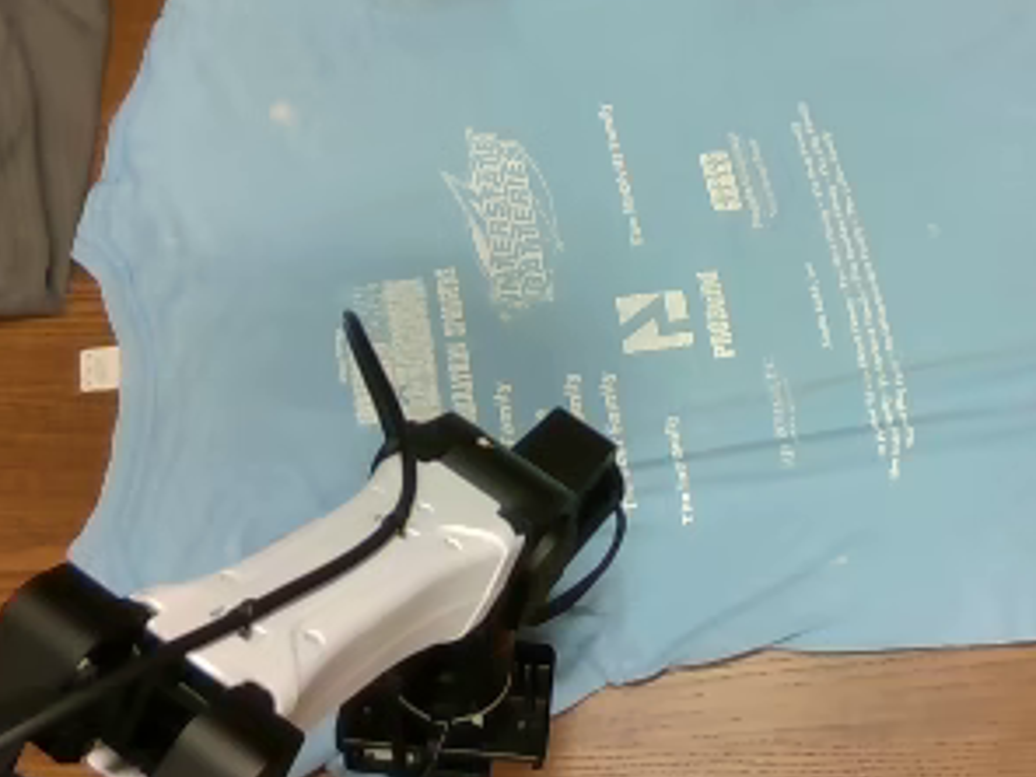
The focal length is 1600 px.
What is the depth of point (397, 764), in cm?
76.5
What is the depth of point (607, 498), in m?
0.76
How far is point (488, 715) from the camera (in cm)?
75.8
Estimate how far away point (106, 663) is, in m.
0.48
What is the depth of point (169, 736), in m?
0.47
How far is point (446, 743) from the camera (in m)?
0.76
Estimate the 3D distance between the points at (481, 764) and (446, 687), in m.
0.07
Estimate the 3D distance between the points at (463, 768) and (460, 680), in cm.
7.9
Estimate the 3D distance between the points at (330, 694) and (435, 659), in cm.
18.3
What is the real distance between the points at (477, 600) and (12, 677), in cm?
19.9
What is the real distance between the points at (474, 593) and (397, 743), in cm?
18.9
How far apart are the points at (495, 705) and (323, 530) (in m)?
0.23
